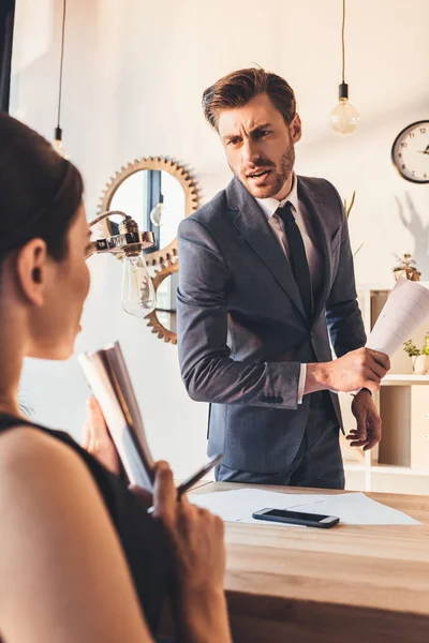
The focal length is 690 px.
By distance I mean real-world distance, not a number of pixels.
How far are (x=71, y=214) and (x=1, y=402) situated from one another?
8.2 inches

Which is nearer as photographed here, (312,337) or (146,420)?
(312,337)

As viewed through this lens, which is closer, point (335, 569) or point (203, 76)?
point (335, 569)

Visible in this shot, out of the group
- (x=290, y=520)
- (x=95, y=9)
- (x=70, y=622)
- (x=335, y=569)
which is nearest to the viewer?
(x=70, y=622)

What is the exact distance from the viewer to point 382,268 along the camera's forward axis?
3.53 m

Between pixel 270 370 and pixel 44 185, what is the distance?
1060mm

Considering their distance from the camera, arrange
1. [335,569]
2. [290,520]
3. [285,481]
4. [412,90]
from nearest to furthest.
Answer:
1. [335,569]
2. [290,520]
3. [285,481]
4. [412,90]

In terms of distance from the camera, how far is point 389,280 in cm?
350

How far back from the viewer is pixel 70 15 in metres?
4.39

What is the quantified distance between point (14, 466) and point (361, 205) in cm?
329

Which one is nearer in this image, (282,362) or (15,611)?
(15,611)

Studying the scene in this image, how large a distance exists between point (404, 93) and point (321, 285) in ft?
6.98

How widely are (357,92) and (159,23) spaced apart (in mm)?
1340

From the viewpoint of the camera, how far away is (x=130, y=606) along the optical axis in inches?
20.7

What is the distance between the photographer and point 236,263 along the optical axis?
5.85 ft

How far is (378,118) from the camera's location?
11.8 feet

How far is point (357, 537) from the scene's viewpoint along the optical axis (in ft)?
3.64

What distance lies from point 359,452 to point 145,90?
2483 millimetres

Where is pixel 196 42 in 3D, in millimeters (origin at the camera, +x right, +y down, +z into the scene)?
(-104, -1649, 4062)

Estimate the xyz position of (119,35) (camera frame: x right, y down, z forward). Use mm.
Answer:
(-588, -1769, 4262)

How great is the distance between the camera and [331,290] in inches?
79.7

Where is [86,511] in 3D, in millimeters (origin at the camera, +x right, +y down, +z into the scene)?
(-99, 147, 533)

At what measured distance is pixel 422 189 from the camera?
11.5 feet
